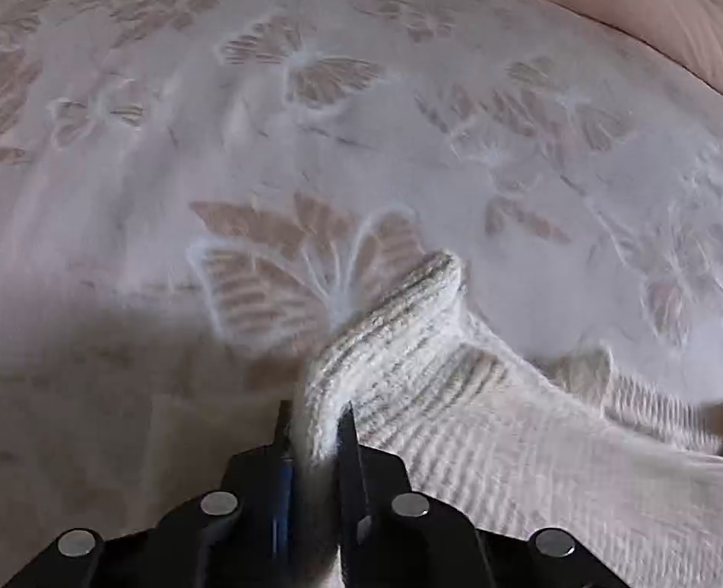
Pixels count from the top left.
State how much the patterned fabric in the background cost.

I can't tell from the photo what the patterned fabric cost.

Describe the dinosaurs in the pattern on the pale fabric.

The pattern on the pale fabric shows butterflies, not dinosaurs.

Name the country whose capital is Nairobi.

Kenya

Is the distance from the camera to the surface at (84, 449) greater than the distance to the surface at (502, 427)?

no

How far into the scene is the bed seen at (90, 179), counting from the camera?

8.0 inches

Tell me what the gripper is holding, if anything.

The gripper is holding the edge of a cream-colored ribbed knit garment.

